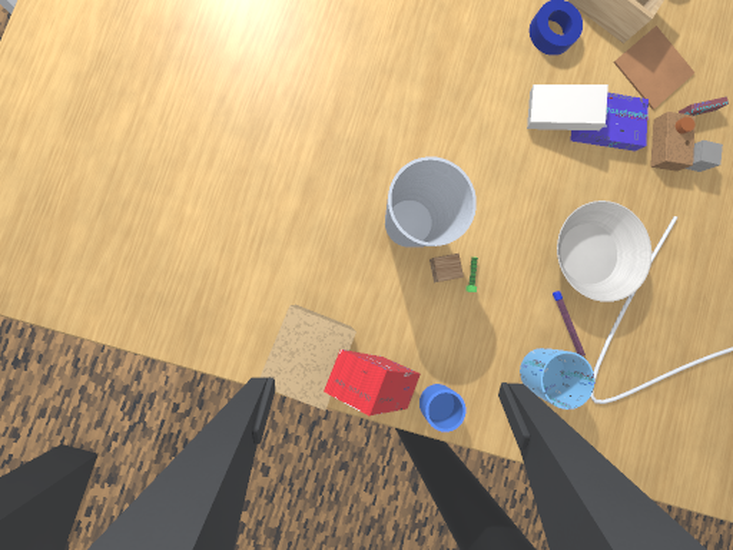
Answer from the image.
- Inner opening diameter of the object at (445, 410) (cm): 3.9
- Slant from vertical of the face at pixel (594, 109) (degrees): 74
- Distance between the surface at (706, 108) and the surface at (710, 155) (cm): 6.5
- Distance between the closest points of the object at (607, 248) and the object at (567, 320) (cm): 1.7
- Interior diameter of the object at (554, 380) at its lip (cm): 5.8
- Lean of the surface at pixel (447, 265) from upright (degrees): 90
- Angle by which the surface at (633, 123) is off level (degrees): 0
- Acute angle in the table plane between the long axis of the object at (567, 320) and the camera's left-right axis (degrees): 68
